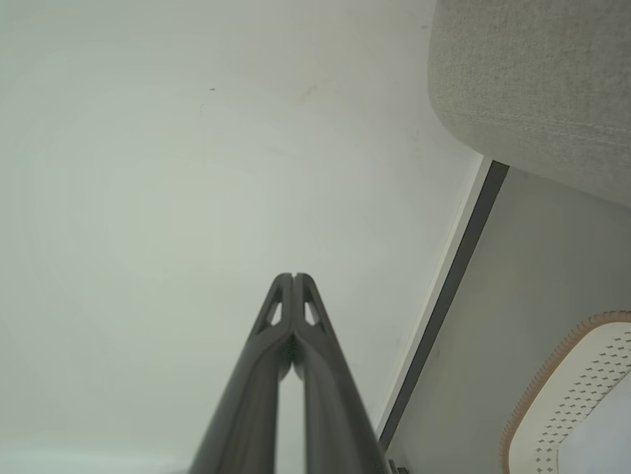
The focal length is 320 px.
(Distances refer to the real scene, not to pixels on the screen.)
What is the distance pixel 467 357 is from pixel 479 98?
63.7cm

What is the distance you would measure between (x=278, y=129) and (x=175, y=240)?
30.5 centimetres

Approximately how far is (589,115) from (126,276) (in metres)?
0.758

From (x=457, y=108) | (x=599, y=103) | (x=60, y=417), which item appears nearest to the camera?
(x=599, y=103)

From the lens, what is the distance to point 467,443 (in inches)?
27.02

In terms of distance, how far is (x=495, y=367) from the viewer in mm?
645

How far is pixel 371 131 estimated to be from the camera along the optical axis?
2.052 ft

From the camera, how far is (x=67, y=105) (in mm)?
530

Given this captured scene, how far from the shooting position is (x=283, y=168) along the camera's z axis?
62.8cm

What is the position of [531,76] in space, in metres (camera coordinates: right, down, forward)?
(0.142, -0.105, 0.220)

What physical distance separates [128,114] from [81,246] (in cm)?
29.1

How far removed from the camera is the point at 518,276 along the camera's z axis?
626 mm

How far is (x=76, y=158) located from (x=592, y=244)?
878mm

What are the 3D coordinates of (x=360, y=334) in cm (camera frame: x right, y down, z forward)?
(11.6, 25.3, 82.2)

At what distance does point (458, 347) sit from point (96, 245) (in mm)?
843

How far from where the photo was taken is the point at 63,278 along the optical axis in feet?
2.121

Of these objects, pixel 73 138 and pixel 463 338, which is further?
pixel 463 338

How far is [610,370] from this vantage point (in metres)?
0.378

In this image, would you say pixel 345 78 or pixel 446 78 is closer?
pixel 446 78

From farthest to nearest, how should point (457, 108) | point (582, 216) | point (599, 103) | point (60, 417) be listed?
point (60, 417), point (582, 216), point (457, 108), point (599, 103)

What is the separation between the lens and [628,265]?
0.443 metres

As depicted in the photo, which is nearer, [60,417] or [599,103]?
[599,103]

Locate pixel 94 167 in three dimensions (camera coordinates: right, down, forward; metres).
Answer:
(-0.410, -0.129, 0.576)
